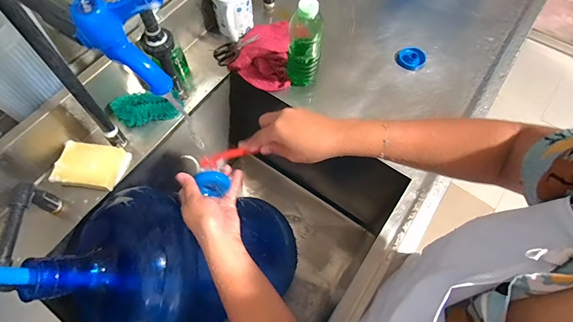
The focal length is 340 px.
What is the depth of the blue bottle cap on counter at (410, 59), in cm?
74.7
